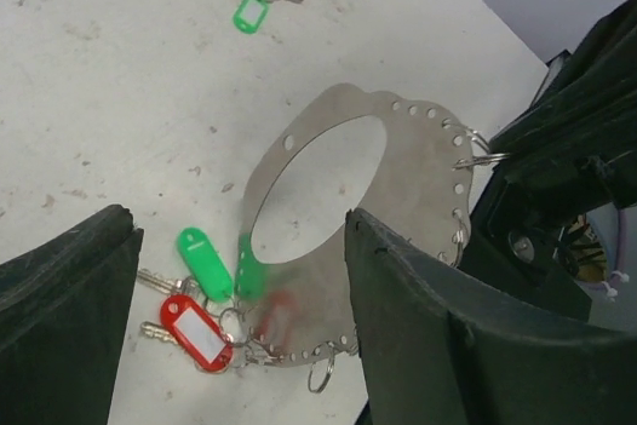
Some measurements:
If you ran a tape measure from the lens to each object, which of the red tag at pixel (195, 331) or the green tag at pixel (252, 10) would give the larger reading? The green tag
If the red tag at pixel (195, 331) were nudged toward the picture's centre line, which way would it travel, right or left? Right
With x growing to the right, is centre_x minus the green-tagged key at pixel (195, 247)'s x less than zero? No
